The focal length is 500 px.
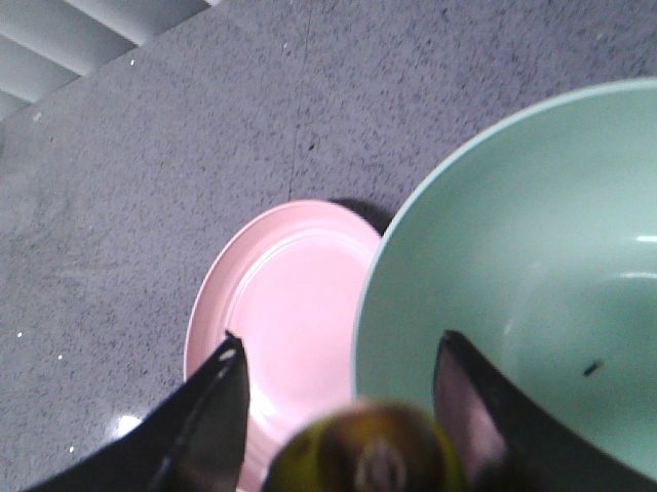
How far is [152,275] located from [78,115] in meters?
0.345

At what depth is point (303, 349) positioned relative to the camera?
347 mm

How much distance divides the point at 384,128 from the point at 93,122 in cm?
46.8

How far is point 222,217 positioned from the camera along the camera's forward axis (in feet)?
1.470

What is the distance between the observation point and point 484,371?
0.093 m

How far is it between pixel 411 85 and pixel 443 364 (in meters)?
0.293

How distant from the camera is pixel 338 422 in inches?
3.27

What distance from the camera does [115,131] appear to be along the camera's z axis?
621 millimetres

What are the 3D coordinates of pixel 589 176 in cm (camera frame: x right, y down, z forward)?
(11.2, -2.6, 22.1)

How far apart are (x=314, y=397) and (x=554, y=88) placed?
0.788 feet

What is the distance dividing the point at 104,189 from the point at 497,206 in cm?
50.1

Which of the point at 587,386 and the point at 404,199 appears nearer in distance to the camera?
the point at 587,386

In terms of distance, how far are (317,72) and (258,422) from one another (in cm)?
28.1

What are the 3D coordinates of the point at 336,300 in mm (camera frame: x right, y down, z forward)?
(3, 44, 339)

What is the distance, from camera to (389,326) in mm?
234

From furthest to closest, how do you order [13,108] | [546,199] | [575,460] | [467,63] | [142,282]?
[13,108] → [142,282] → [467,63] → [546,199] → [575,460]

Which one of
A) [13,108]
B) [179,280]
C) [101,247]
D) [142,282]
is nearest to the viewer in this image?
[179,280]

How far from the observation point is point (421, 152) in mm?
339

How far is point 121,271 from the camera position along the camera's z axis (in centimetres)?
52.3

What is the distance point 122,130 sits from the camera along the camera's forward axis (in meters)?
0.610

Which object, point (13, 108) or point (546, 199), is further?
point (13, 108)

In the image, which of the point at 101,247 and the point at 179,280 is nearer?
the point at 179,280

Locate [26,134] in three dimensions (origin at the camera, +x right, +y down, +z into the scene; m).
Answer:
(-0.485, -0.159, 0.803)
